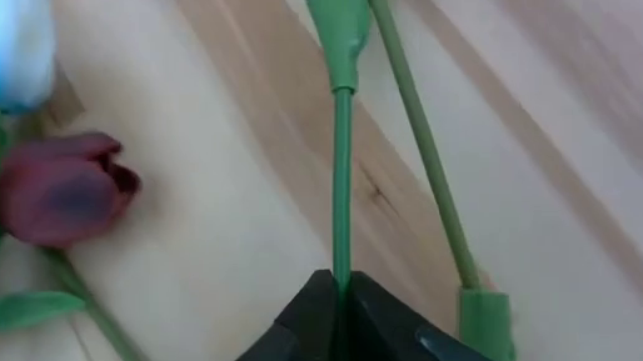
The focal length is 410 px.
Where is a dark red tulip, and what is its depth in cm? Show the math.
Location: (66, 191)
Edges: (56, 138), (77, 241)
Span in the image = √((77 - 56)² + (241 - 138)²) = 105 px
Actual span ≈ 3.3 cm
Distance = focal length · actual span / span in the image = 410 · 3.3 / 105 = 12.9 cm
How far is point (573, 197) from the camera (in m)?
0.13
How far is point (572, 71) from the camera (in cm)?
13.6
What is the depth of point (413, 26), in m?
0.15
